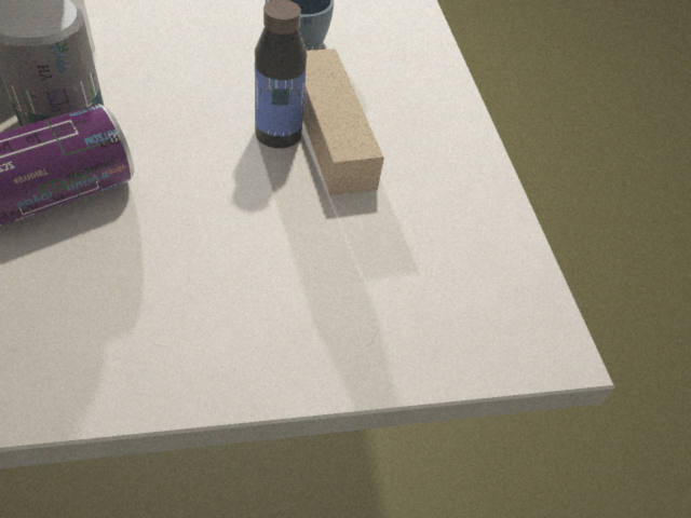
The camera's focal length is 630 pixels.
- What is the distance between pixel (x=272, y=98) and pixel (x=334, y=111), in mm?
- 58 millimetres
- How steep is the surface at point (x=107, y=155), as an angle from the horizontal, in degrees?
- 62 degrees
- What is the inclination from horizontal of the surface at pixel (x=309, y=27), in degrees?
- 85 degrees
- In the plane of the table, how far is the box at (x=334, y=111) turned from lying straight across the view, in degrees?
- 75 degrees
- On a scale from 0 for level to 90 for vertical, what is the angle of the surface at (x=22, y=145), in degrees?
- 13 degrees
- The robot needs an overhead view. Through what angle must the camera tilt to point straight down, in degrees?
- 39 degrees
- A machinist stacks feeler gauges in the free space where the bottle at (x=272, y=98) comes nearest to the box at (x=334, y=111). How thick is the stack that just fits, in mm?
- 5 millimetres
